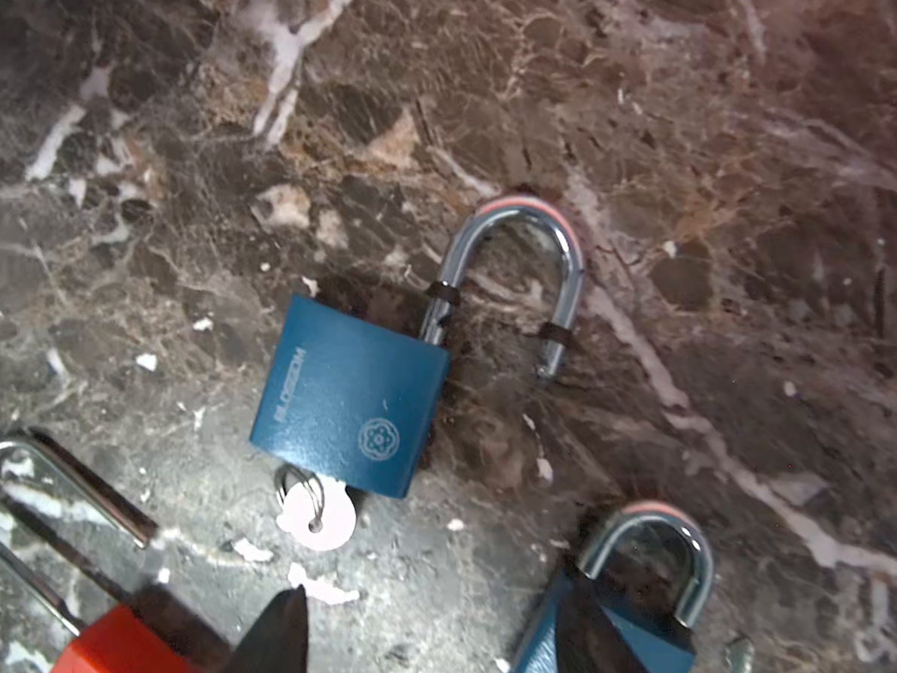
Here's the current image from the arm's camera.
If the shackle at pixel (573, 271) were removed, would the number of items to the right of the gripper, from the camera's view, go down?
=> Yes
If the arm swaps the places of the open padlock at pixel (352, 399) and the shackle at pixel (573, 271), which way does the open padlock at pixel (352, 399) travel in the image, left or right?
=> Right
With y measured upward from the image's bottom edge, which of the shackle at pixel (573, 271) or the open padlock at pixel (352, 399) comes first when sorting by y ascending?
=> The open padlock
